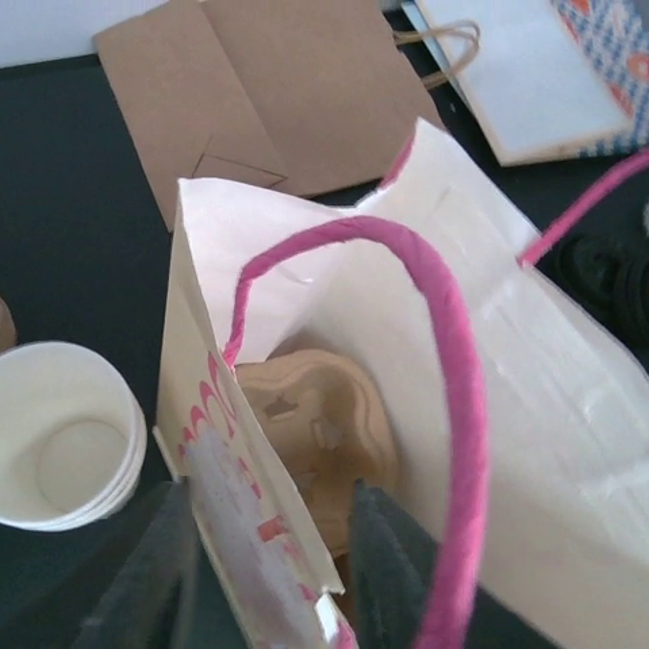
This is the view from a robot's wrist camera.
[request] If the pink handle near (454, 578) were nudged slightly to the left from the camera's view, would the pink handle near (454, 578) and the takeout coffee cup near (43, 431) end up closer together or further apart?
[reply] Closer together.
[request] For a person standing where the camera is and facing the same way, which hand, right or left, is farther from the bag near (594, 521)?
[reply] Left.
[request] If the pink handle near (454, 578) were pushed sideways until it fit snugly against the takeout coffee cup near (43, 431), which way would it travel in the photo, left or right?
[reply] Left.
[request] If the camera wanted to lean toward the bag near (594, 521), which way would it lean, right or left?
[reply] Right.
